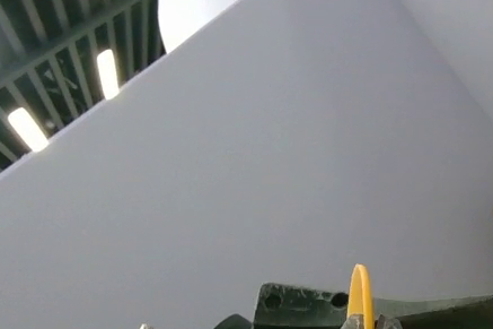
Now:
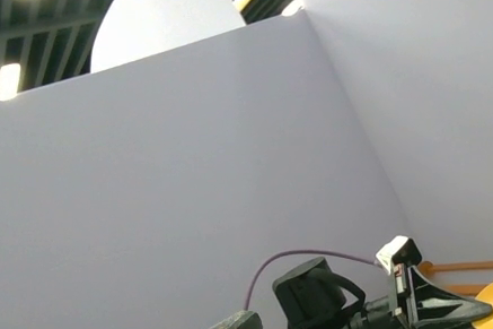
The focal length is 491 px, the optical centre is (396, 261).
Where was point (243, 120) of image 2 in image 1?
[306, 71]
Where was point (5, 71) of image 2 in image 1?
[100, 60]
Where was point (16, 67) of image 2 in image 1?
[108, 53]
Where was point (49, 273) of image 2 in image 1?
[171, 265]
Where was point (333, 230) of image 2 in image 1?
[421, 163]
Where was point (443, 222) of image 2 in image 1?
out of view
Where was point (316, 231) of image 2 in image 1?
[404, 169]
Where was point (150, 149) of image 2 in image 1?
[226, 126]
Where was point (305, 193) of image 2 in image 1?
[385, 132]
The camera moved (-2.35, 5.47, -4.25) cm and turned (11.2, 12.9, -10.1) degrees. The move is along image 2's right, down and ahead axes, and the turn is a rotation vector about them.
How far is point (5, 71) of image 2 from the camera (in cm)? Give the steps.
Match in image 1: (100, 60)
Lens distortion: too large to triangulate
Estimated depth ≈ 318.0 cm
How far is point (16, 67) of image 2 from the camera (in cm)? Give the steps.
Match in image 1: (108, 53)
Lens distortion: too large to triangulate
Estimated depth ≈ 318.6 cm
